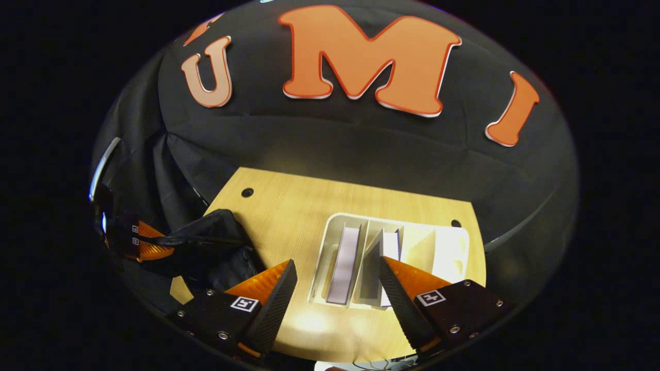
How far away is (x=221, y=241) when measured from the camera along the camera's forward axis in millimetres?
341

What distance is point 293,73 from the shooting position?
0.280m

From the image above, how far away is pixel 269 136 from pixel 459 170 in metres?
0.645

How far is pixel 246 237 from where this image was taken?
1.478 ft

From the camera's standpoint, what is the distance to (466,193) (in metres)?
0.529

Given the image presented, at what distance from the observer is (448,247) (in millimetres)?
287

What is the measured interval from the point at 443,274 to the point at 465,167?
0.390 meters

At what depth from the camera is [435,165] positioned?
1.484 feet

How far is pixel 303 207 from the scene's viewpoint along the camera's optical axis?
572 millimetres

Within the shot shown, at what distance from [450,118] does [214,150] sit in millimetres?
884

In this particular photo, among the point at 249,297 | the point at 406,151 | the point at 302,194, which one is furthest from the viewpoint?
the point at 302,194

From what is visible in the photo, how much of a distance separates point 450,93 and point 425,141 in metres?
0.177

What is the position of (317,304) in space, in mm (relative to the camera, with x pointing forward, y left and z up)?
(339, 35, -341)

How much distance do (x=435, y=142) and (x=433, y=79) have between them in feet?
0.686

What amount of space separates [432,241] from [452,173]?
0.307 metres

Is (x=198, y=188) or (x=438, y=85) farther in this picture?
(x=198, y=188)

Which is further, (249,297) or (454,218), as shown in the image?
(454,218)

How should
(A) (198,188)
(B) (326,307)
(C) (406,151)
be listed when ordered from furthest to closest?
1. (A) (198,188)
2. (C) (406,151)
3. (B) (326,307)

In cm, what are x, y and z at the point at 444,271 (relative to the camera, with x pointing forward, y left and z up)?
(25.9, -24.7, -20.0)

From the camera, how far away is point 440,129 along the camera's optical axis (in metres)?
0.333

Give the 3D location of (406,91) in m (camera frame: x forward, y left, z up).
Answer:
(0.269, -0.160, 0.237)

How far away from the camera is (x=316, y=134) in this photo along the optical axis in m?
0.455

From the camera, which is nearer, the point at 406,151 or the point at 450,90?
the point at 450,90
